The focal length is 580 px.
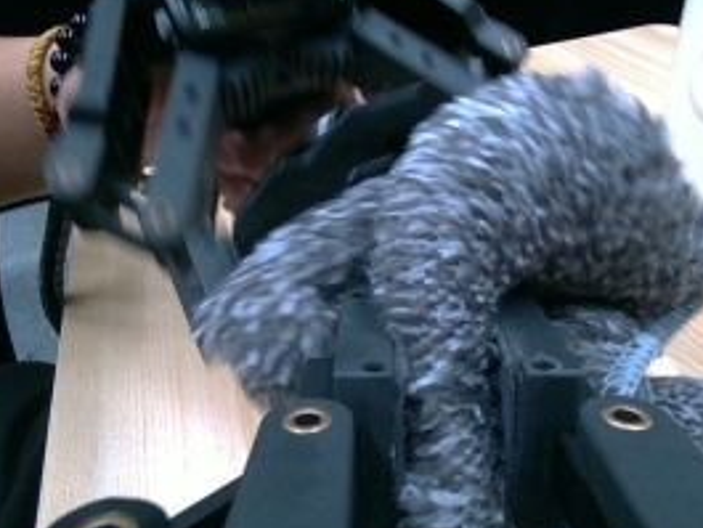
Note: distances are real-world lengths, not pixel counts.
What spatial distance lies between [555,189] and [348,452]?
48 mm

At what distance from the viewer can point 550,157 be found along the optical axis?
0.084 m

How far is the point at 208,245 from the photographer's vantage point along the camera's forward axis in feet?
0.404

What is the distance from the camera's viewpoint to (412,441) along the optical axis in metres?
0.080

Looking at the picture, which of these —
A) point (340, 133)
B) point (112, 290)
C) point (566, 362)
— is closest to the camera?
point (566, 362)

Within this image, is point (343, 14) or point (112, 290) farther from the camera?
point (112, 290)

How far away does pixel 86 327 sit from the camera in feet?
1.019

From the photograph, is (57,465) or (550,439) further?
(57,465)

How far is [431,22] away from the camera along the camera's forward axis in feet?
0.517

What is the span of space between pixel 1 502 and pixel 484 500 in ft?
0.954

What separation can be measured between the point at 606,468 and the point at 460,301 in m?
0.030

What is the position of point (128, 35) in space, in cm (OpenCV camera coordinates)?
(-5.3, -5.4, 14.1)

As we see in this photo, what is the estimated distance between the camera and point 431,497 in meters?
0.078

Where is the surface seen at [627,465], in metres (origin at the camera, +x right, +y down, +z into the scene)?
(0.029, 0.021, 0.059)

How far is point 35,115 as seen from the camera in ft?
0.840

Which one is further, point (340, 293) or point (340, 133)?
point (340, 133)

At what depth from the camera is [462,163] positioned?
8.3 cm

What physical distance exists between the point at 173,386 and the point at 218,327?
0.198m

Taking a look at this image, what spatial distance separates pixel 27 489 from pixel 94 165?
229 millimetres

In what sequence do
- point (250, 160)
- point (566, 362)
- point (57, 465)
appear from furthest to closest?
1. point (57, 465)
2. point (250, 160)
3. point (566, 362)

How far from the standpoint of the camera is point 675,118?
282mm

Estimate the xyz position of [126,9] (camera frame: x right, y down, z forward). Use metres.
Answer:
(-0.053, -0.060, 0.142)

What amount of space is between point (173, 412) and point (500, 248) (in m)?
0.214
